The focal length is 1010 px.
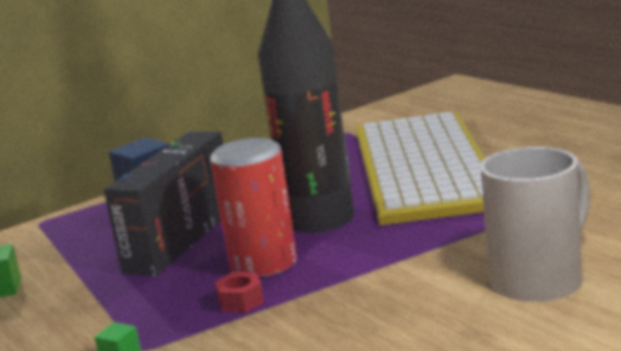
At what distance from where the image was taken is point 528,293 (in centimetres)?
85.8

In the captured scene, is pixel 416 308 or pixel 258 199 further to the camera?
pixel 258 199

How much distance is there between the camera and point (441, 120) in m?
1.282

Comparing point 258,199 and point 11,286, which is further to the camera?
point 11,286

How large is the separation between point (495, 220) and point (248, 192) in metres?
0.223

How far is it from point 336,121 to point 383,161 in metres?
0.161

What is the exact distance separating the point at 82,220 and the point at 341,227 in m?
0.320

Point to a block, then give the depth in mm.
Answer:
(118,344), 831 mm

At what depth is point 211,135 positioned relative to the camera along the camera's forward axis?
109.7cm

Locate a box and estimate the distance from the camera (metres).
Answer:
[165, 204], 1.007 metres

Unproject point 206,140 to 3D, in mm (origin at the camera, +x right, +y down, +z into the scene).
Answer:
(-111, -37, 1082)

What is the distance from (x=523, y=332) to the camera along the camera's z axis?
81.6cm

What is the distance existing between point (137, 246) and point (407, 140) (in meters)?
0.387

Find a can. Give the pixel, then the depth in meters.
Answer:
[255, 206], 0.933 meters

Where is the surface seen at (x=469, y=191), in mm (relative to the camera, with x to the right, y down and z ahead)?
(162, 16, 1056)

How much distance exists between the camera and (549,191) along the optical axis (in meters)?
0.825

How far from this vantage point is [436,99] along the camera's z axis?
56.11 inches

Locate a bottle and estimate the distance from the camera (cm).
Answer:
(303,97), 99.8 cm

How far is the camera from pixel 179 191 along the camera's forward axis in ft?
3.379

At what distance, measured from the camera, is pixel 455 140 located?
1.204 metres
